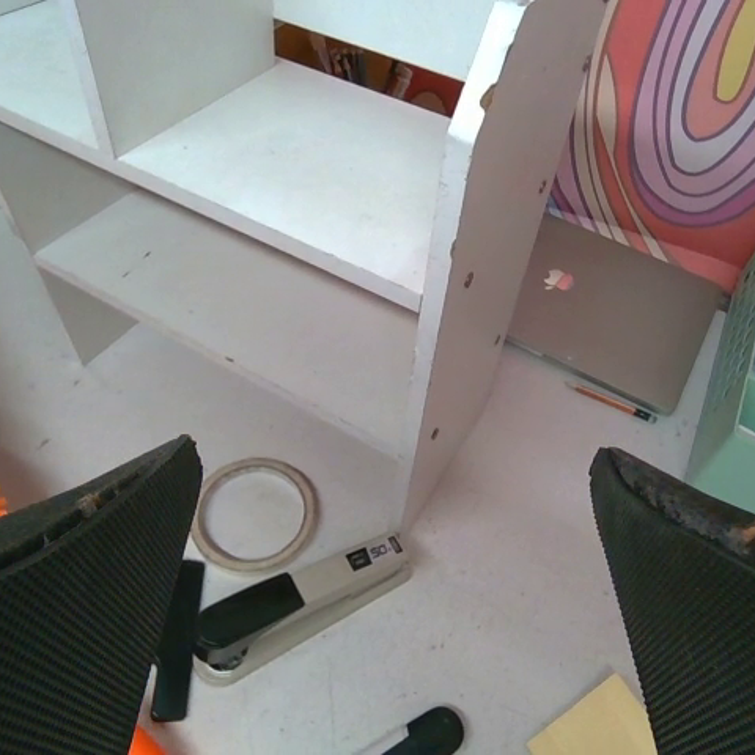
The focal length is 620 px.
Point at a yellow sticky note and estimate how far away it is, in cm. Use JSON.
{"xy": [609, 722], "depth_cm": 39.0}
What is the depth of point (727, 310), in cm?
65.9
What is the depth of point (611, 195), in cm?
70.9
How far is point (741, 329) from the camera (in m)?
0.567
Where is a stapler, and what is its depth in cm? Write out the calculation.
Location: (244, 629)
Edges: (195, 660), (399, 539)
Apparent size = sqrt((399 - 195)**2 + (660 - 539)**2) = 237 px
True size ~ 14.7 cm
Depth = focal length * true size / apparent size = 620 * 14.7 / 237 = 38.5 cm
